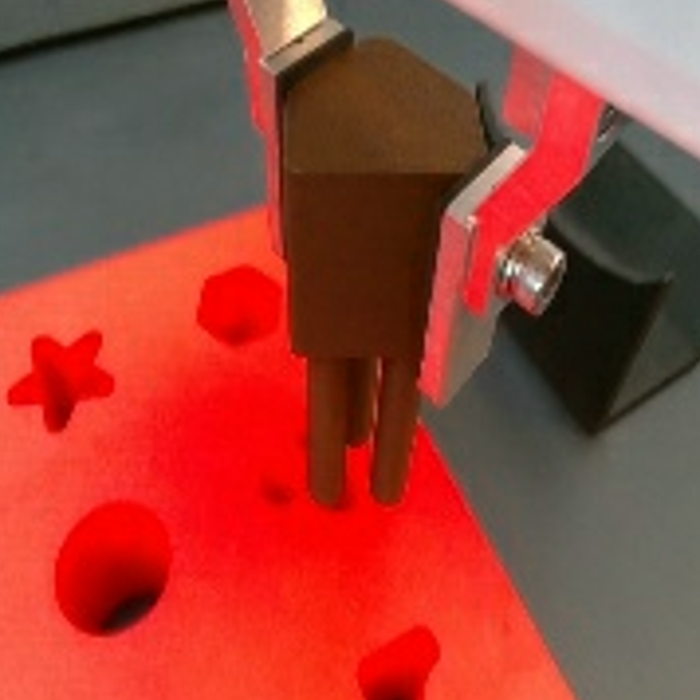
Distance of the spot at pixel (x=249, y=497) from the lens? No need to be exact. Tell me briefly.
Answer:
The spot at pixel (x=249, y=497) sits about 20 cm away.
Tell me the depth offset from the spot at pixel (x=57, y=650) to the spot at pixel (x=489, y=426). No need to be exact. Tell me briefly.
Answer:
12 cm behind.
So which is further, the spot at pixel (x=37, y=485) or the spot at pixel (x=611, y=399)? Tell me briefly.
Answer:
The spot at pixel (x=611, y=399), I'd say.
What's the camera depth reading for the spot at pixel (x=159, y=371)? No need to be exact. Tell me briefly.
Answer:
Roughly 23 cm from the viewpoint.
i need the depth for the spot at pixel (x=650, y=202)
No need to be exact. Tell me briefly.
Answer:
I'd say 34 cm.
